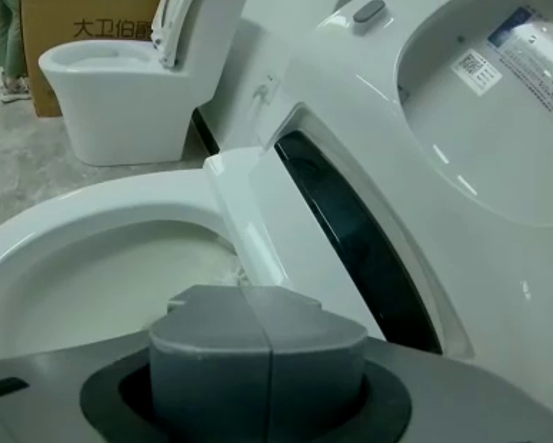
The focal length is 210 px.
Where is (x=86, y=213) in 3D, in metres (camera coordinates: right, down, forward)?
(-0.225, -0.009, 0.200)

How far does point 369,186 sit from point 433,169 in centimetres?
6.2

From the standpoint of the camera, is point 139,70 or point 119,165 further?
point 119,165

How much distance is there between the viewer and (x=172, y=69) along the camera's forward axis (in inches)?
20.07

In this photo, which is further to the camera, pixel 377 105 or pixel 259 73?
pixel 259 73

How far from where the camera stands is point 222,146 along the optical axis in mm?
851

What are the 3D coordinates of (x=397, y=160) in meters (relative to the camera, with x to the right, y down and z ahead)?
(0.098, -0.048, 0.162)

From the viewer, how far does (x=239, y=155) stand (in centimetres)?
31.5

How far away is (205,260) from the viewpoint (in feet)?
1.193

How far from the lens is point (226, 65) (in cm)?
71.7

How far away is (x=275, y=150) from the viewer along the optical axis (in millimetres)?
265

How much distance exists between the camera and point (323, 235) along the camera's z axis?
211mm

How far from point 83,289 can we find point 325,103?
0.412m

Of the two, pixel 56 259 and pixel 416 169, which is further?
pixel 56 259

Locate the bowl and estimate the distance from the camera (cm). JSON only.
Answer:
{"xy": [86, 273], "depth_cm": 24.6}

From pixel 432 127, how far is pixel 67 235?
442 mm

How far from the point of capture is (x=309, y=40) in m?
0.202

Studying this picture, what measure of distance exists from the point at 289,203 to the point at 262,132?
0.385ft
